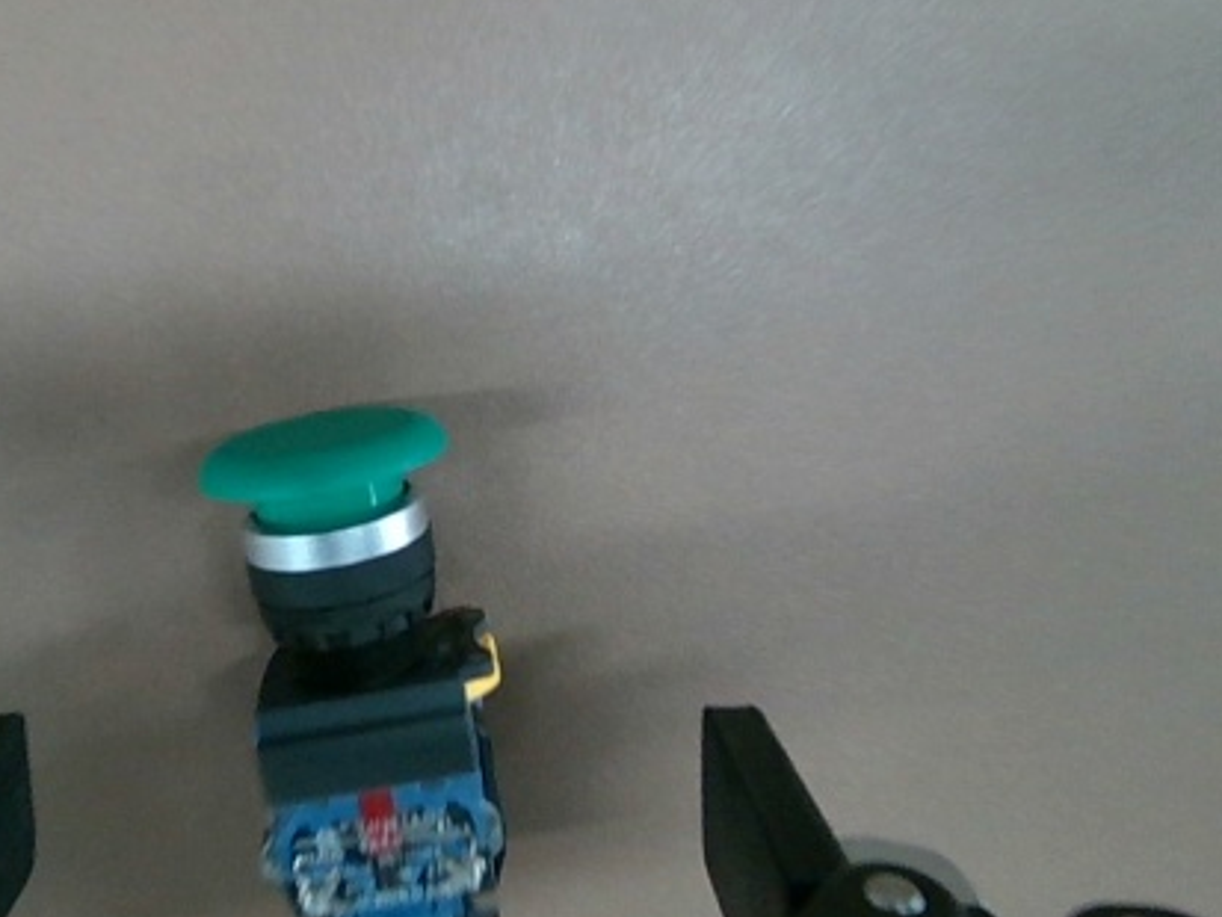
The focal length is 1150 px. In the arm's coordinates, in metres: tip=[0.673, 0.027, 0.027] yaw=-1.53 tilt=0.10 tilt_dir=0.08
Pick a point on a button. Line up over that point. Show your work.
Button: pixel (365, 726)
Going straight down, the gripper lands at: (366, 731)
Gap right in the picture ≈ 0.000 m
Gap up in the picture ≈ 0.001 m
Picture right, in the arm's axes = (cos(yaw), sin(yaw)) = (cos(-1.53), sin(-1.53)) = (0.041, -0.999)
Picture up, in the arm's axes = (-sin(yaw), cos(yaw)) = (0.999, 0.041)
Move = gap right * picture right + gap up * picture up = 0.000 * (0.041, -0.999) + 0.001 * (0.999, 0.041) = (0.001, 0.000) m
Target = tip + move = (0.673, 0.027) + (0.001, 0.000) = (0.674, 0.027) m
Length of the move = sqrt(0.001^2 + 0.000^2) = 0.001 m
Lined up before the move (within 0.02 m)? 0.001 < 0.02, so yes
